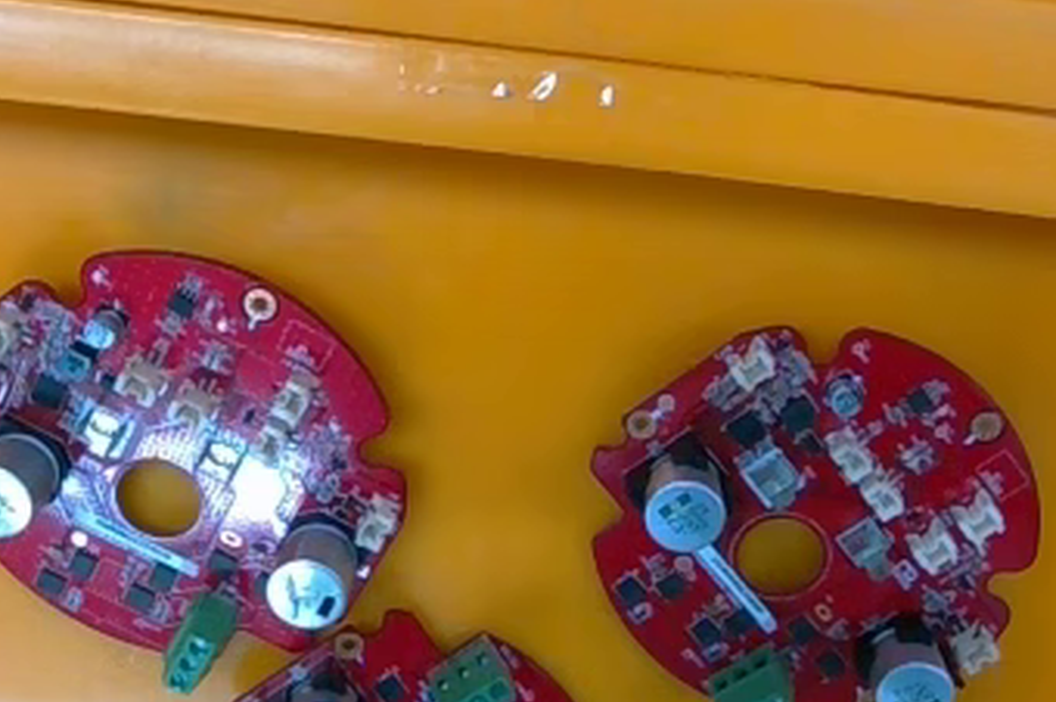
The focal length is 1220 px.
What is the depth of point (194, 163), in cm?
23.9
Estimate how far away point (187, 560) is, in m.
0.254
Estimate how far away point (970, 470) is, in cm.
24.8
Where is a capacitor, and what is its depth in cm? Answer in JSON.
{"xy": [312, 579], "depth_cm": 23.5}
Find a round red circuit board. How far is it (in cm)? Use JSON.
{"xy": [265, 414], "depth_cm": 24.1}
